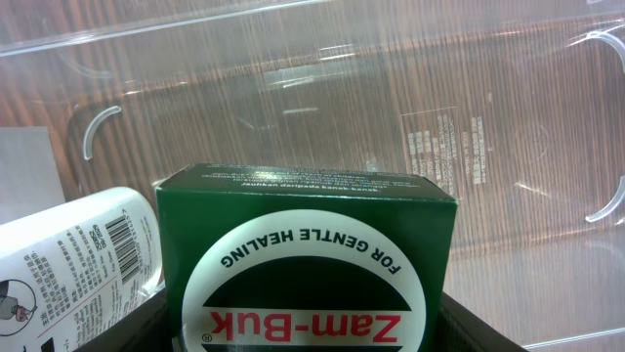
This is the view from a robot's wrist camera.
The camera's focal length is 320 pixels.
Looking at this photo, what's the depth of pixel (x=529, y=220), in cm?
17.8 cm
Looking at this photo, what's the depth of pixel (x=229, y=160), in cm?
16.2 cm
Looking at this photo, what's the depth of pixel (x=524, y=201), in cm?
17.6 cm
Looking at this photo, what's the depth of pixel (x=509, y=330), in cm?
19.0 cm
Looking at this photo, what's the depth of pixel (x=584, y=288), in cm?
18.7 cm
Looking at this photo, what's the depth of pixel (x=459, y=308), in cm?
7.1 cm
